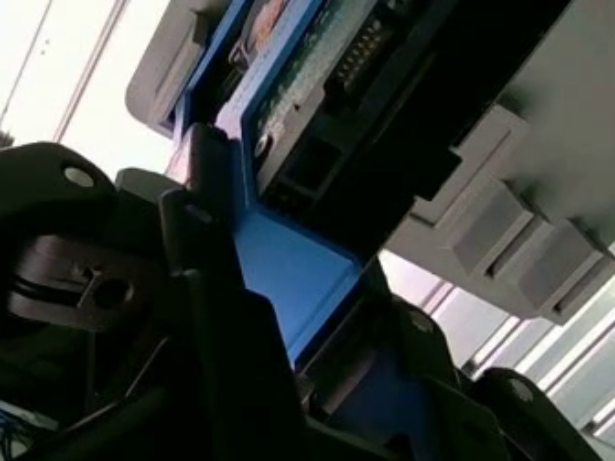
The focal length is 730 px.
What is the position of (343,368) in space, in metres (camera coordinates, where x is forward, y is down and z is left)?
(0.130, 0.025, -0.006)

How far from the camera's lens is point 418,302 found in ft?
1.11

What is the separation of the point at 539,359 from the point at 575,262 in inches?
2.93

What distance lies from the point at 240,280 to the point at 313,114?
0.03m

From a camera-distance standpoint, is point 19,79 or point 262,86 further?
point 19,79

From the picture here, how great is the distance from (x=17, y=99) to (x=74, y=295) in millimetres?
197

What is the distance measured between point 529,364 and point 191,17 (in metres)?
0.23

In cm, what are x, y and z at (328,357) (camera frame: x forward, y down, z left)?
(13.5, 2.4, -0.4)

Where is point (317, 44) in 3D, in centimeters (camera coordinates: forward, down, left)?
(13.7, -3.4, -0.2)

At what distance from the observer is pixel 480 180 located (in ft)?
0.96

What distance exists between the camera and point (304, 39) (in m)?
0.15

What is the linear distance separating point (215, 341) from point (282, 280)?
0.05 meters

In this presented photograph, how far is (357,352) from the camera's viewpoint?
0.420 feet

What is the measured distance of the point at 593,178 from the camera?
0.31 meters

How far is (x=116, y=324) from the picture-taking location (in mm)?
109

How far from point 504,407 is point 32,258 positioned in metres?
0.08

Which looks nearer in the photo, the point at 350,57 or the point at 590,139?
the point at 350,57

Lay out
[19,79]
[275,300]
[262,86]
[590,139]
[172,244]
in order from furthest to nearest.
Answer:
[590,139], [19,79], [262,86], [275,300], [172,244]

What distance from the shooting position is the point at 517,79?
283 mm

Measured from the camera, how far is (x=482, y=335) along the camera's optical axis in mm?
351

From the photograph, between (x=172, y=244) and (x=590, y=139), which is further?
(x=590, y=139)

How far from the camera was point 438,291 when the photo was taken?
33.6 centimetres

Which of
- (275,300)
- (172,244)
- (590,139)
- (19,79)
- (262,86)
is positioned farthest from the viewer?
(590,139)
